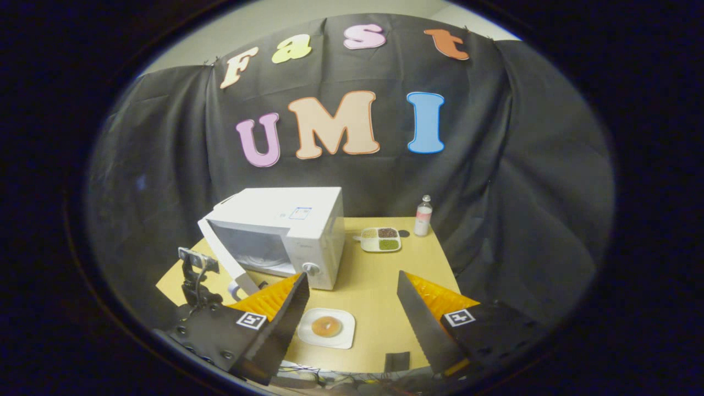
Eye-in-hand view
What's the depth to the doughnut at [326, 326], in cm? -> About 33.4cm from the camera.
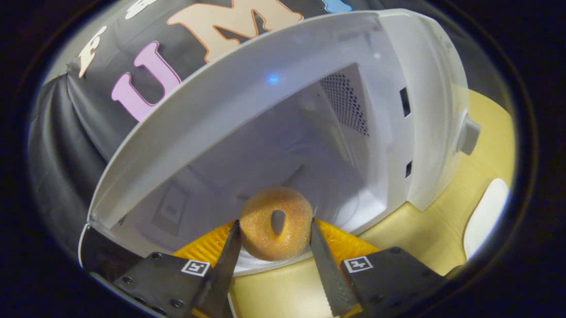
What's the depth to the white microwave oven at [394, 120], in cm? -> About 9.3cm from the camera.
